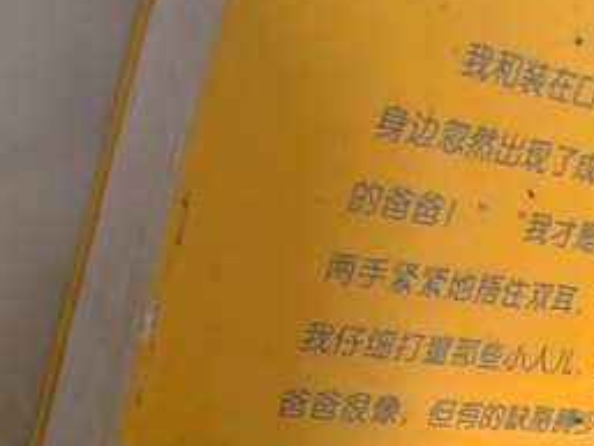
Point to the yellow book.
column 518, row 183
